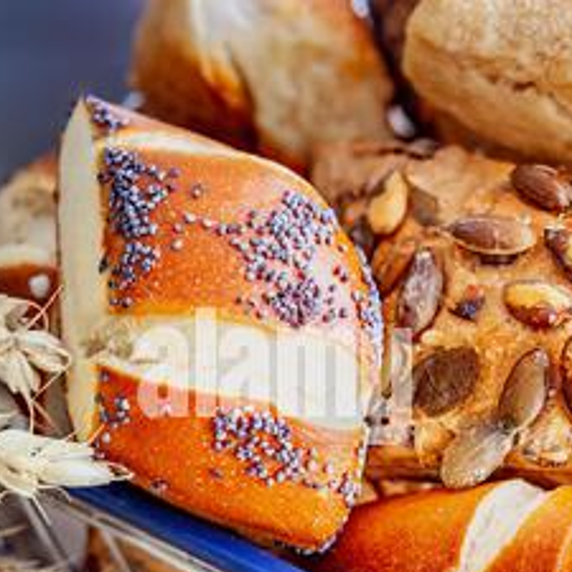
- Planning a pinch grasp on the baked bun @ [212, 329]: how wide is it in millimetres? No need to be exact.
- About 53mm
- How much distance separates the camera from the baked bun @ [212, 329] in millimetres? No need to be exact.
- About 351mm
